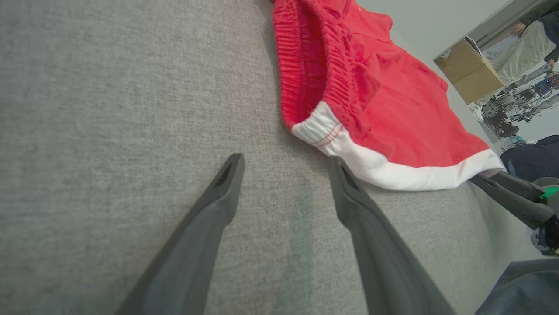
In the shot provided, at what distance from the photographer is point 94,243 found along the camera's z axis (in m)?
0.062

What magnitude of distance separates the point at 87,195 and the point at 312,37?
0.136m

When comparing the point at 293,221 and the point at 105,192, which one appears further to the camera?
the point at 293,221

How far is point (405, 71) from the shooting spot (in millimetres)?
247

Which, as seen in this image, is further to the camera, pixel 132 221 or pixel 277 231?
pixel 277 231

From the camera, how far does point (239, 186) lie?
0.089 m

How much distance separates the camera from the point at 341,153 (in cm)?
11.6

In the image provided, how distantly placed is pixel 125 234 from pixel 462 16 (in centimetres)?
125.3

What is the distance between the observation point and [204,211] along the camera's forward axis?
70 mm

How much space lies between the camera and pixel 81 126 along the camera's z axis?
0.232 feet

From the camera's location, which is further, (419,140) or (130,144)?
(419,140)

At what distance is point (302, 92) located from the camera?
0.414 ft

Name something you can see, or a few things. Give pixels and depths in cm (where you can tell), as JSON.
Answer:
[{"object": "elastic waistband", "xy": [306, 57], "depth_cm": 13.1}, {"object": "person", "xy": [524, 39]}, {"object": "cardboard box", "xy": [469, 70], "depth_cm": 90.2}]

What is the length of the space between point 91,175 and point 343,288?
4.57 inches

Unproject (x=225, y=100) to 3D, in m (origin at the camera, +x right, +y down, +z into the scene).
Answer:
(-0.026, -0.026, 0.107)

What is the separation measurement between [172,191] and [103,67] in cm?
5.8

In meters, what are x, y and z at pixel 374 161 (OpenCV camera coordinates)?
(0.056, 0.005, 0.122)

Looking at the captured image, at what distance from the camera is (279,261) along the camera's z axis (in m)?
0.091
